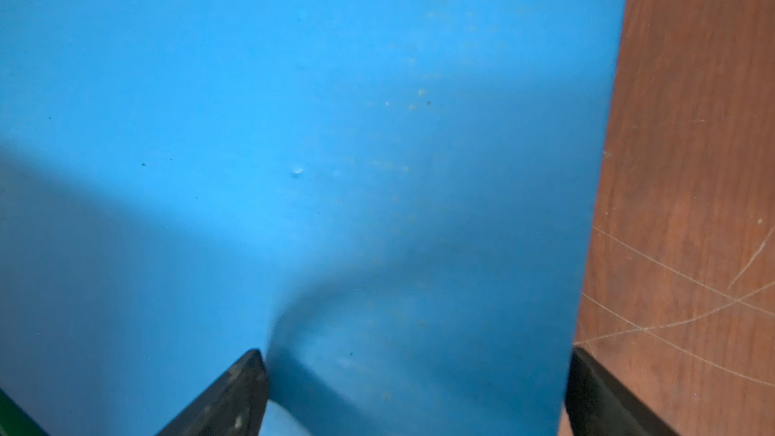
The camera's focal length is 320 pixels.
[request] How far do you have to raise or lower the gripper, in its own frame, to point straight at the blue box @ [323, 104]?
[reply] Move the gripper 69 millimetres up.
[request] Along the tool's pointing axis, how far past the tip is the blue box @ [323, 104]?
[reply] 22 millimetres forward.
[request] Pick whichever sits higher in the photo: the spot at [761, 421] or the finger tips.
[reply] The finger tips are higher in the photo.
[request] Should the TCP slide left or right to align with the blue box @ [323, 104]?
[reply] From what I can see, left.
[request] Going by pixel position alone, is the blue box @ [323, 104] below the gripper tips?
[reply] No.
